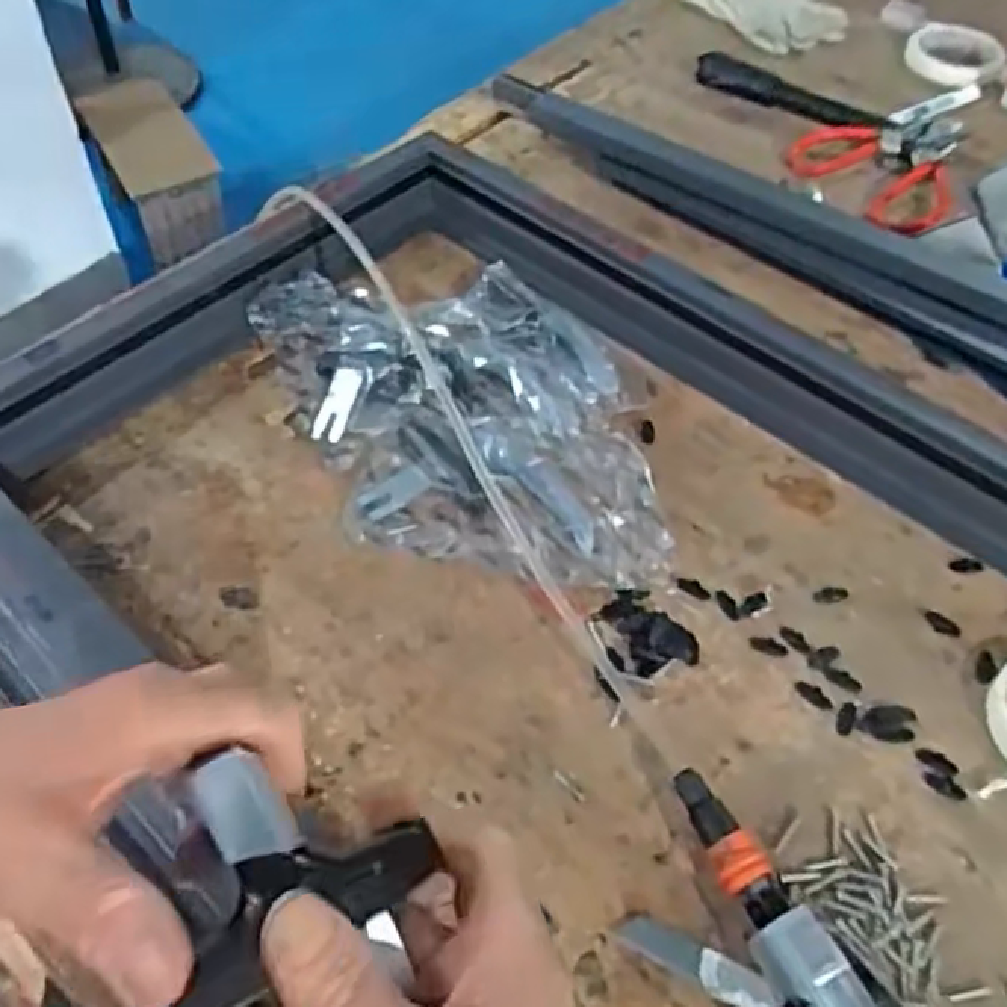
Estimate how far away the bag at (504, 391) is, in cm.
72.7
